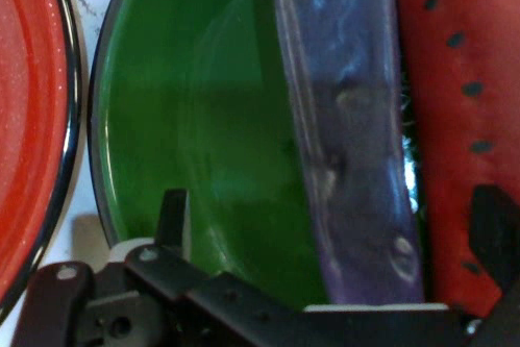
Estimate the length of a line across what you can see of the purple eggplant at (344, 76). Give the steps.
Physical span: about 3.4 cm
Edges: (287, 82), (399, 71)
Span in the image = sqrt((399 - 287)^2 + (82 - 71)^2) = 113 px
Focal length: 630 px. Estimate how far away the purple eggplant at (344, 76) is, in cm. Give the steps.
Distance from the camera = focal length * physical span / span in the image = 630 * 3.4 / 113 = 19.0 cm
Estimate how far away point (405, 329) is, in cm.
10.2
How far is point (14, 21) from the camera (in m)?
0.24
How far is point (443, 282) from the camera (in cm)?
20.1
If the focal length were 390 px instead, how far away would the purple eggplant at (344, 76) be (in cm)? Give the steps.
Distance from the camera = focal length * physical span / span in the image = 390 * 3.4 / 113 = 11.7 cm
